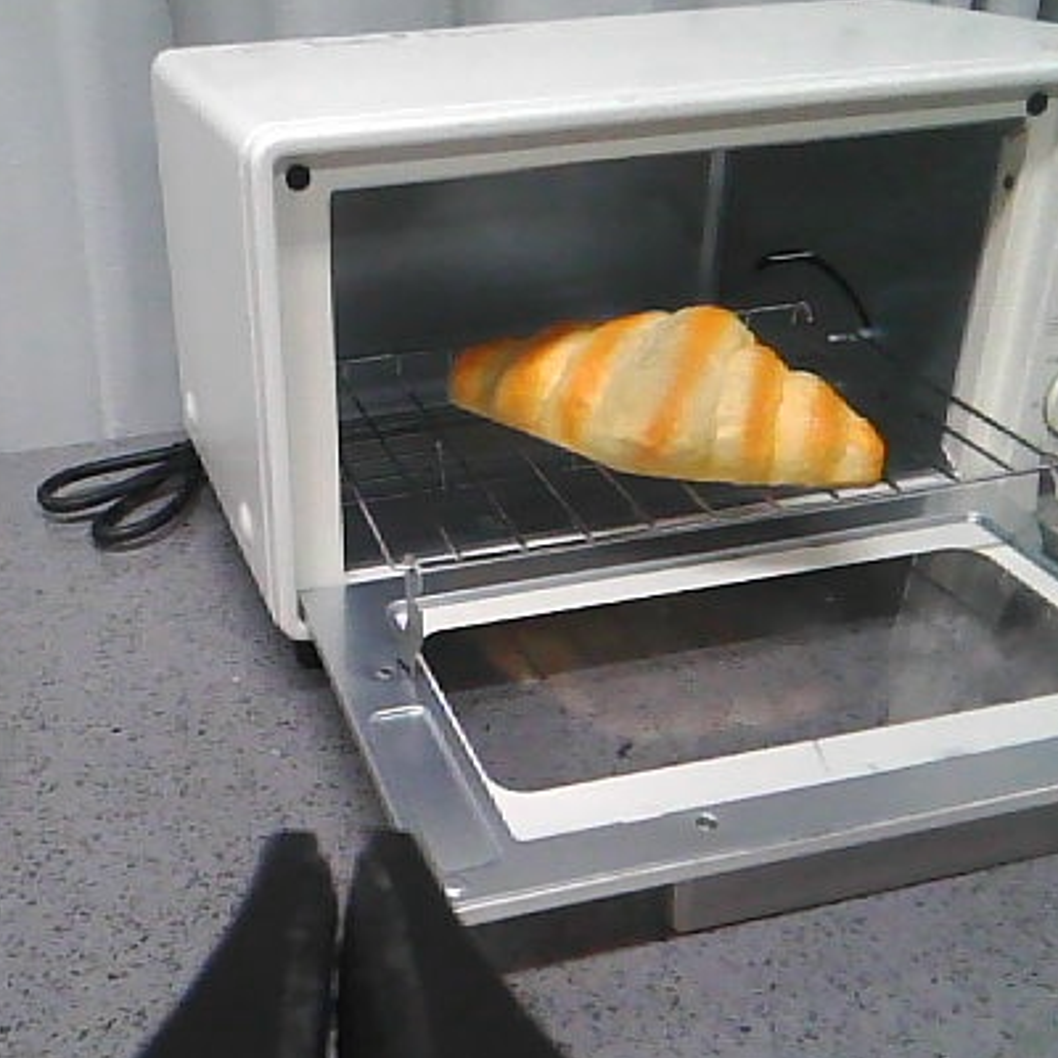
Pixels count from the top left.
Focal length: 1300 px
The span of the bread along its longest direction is 5.5 inches.
